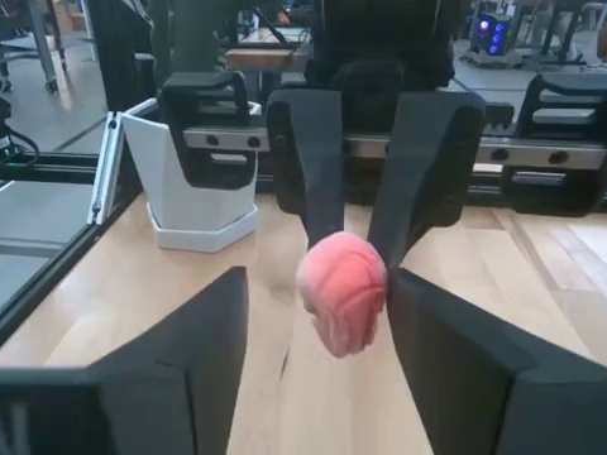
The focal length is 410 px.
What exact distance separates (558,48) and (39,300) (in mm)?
5543

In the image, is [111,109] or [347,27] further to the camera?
[111,109]

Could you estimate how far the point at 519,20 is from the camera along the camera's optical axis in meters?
4.553

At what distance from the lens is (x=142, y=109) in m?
0.410

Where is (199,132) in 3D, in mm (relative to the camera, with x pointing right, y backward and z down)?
(-49, -190, -45)

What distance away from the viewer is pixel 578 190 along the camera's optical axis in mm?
182

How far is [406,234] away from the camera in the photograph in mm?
134

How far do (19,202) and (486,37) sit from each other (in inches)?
190.98

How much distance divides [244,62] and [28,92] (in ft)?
10.392

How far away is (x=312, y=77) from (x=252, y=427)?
220mm

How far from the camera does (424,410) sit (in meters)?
0.088

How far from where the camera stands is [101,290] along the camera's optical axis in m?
0.379

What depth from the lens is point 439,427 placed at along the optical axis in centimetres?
8.2

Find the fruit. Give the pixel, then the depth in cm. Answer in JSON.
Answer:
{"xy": [343, 291], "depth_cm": 10.6}

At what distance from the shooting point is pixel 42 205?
2.207 metres

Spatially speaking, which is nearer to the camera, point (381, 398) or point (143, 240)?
point (381, 398)

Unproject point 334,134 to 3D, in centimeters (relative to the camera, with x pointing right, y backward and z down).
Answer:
(1.1, -15.7, -3.5)

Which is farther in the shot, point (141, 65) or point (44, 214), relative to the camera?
point (44, 214)
